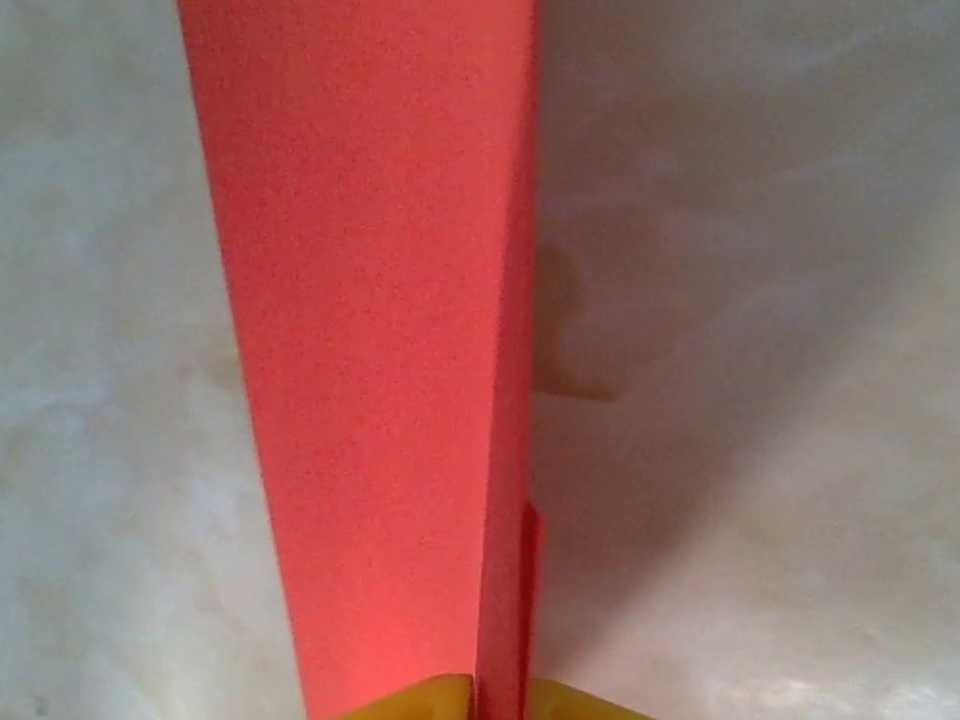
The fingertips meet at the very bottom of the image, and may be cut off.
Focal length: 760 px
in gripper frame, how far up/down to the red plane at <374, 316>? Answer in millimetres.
It's 33 millimetres up in the gripper's frame.
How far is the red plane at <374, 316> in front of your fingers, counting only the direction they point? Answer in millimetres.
Still 59 millimetres.
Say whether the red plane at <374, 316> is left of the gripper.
Yes.
